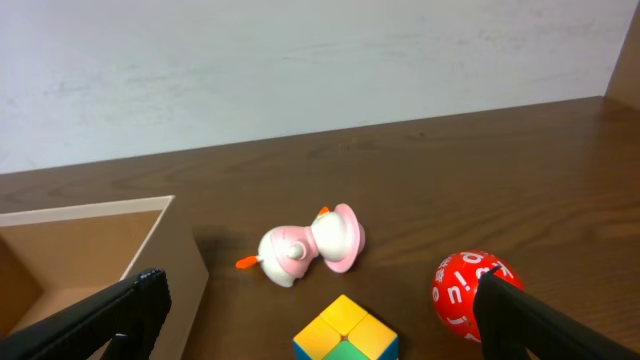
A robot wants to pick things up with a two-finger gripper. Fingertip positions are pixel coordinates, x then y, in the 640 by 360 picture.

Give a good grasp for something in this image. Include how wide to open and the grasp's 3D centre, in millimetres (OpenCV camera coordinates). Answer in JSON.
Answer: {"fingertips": [[310, 219], [329, 278]], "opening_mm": 88, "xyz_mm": [2, 67, 325]}

